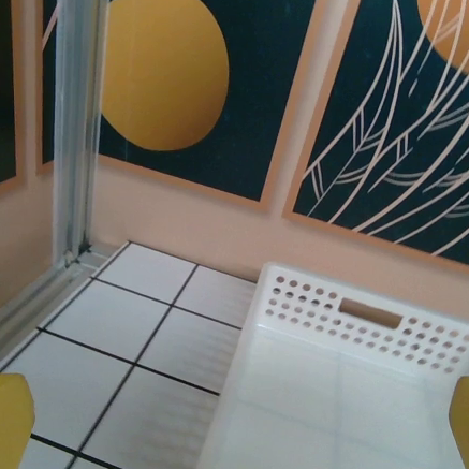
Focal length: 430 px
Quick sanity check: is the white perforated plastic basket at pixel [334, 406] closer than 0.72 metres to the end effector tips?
Yes
